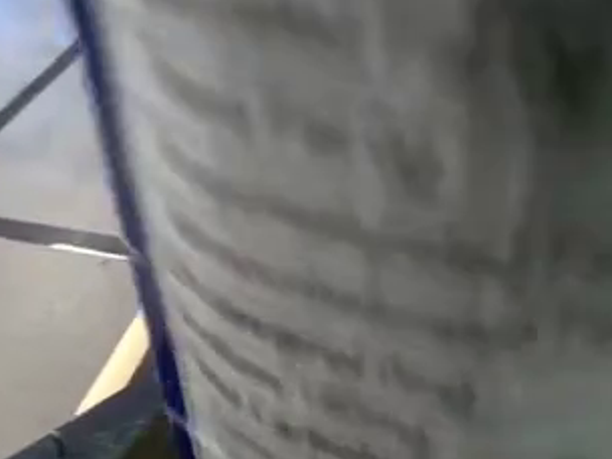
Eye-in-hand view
Prompt: Report the depth difference of the point at (31, 57) with respect to the point at (103, 234). Round it. Answer in a sentence.
Response: The distance from the camera to the point at (31, 57) exceeds that to the point at (103, 234) by 0.8 m.

Prompt: Report the depth difference of the point at (83, 307) with respect to the point at (15, 405). Round it. Answer in a sentence.
Response: The distance from the camera to the point at (83, 307) exceeds that to the point at (15, 405) by 0.2 m.

Prompt: Report the depth difference of the point at (97, 162) with respect to the point at (472, 423). Round it. Answer in a sentence.
Response: The distance from the camera to the point at (97, 162) exceeds that to the point at (472, 423) by 1.8 m.

